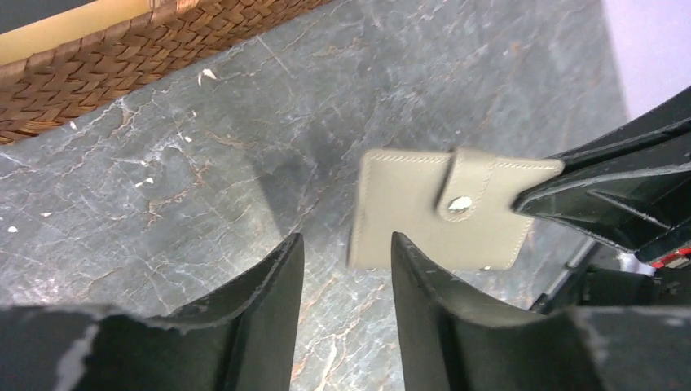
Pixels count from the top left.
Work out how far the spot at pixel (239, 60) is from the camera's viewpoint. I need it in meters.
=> 0.221 meters
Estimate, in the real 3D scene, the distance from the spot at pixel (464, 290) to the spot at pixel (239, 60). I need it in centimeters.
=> 19.8 centimeters
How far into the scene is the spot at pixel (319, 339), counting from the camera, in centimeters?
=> 24.7 centimeters
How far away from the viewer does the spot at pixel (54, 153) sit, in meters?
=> 0.171 meters
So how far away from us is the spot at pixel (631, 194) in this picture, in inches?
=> 7.2 inches
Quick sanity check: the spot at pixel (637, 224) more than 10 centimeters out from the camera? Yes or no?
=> yes
